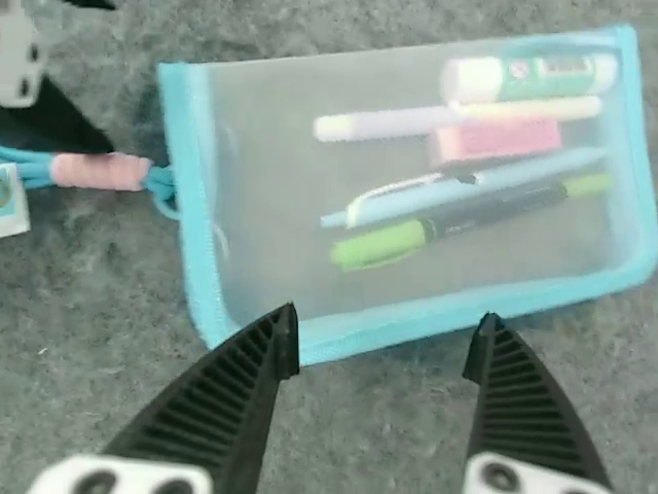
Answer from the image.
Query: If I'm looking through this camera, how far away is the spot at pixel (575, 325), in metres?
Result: 0.219 m
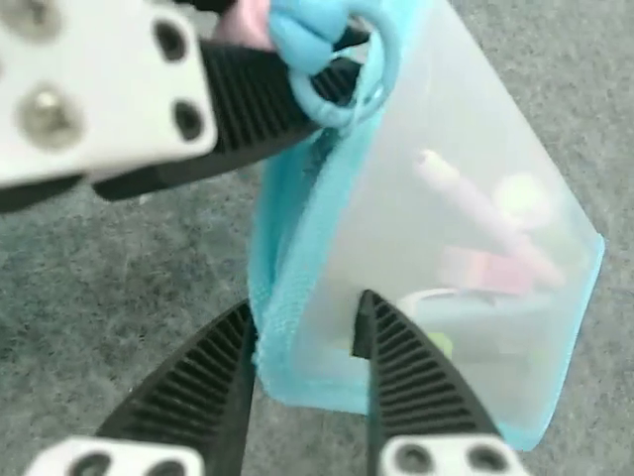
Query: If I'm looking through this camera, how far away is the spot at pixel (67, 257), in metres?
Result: 0.186 m
